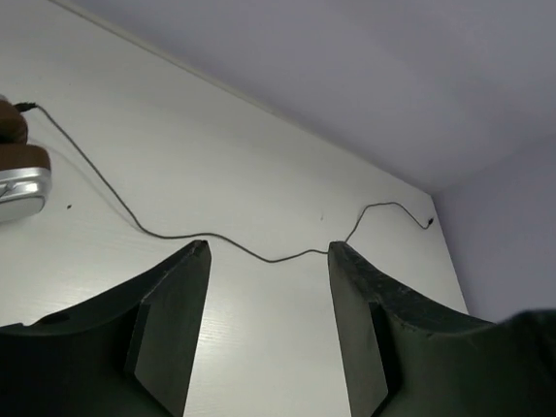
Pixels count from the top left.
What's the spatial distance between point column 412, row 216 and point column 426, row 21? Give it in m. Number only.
0.443
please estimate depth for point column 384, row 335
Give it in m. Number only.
0.070
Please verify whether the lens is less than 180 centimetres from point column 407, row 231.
yep
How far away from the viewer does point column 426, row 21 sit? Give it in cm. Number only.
57.2
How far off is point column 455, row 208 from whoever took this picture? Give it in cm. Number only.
95.7
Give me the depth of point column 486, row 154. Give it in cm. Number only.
88.4
